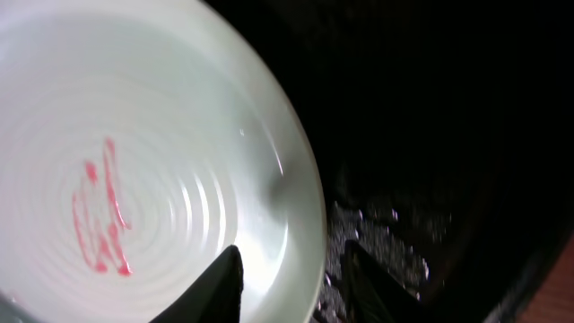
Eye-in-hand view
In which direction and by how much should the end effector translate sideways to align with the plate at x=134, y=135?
Left 63 millimetres.
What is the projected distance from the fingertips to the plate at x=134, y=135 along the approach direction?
42 millimetres.
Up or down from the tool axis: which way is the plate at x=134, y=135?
Up.
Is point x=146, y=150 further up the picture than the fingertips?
Yes.
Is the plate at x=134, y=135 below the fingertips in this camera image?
No.
